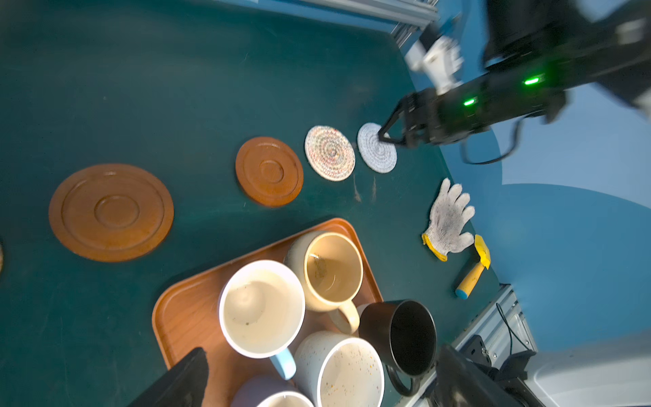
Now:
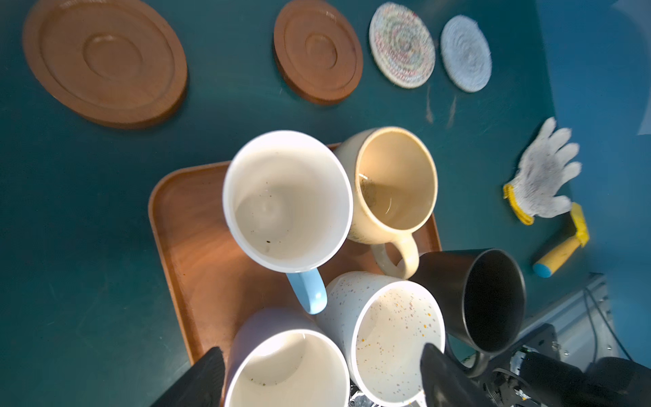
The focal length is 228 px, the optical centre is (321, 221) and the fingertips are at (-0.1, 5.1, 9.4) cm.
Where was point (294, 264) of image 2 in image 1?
[268, 348]
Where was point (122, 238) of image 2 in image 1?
[130, 348]
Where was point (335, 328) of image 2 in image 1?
[305, 384]
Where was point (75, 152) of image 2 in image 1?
[88, 288]
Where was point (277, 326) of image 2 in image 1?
[262, 393]
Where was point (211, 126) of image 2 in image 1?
[194, 242]
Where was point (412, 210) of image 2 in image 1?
[348, 284]
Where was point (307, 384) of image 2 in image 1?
out of view
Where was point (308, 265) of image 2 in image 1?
[279, 347]
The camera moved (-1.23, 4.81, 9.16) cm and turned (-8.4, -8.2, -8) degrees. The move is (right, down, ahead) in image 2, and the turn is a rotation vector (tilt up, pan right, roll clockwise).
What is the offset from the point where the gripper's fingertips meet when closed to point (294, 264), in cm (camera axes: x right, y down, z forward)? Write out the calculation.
Same point in image 1: (268, 348)
Lens distortion: small, but non-square pixels can throw off triangulation
Estimated depth ≈ 15.1 cm
Right of the camera ≈ -1.8 cm
Down from the camera ≈ 2.6 cm
Offset = (right, down, depth) - fingertips = (-1.8, 2.6, 15.1) - (-0.1, 5.1, 9.4) = (-1.7, -2.5, 5.7) cm
Would closing now pinch that exact spot? no
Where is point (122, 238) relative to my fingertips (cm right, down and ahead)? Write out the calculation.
Same point in image 1: (130, 348)
Lens distortion: small
Without the rotation = (130, 348) rotated by (8.4, 8.2, 8) degrees = (177, 276)
Shift in x = 177 - 122 = 55 px
Pixels from centre = 177 - 321 = -144 px
Depth = (focal length * move right - pixels from centre * move ahead) / shift = (228 * (-1.23) - (-144) * 9.16) / 55 = (-280.44 - (-1319.04)) / 55 = 1038.6 / 55 = 18.9 cm
Right of the camera = (x - centre x) * depth / focal length = (122 - 321) * 18.9 / 228 = -16.5 cm
Down from the camera = (y - centre y) * depth / focal length = (238 - 221) * 18.9 / 228 = 1.4 cm
Offset = (right, down, depth) - fingertips = (-16.5, 1.4, 18.9) - (-0.1, 5.1, 9.4) = (-16.4, -3.7, 9.5) cm
Would closing now pinch that exact spot? no
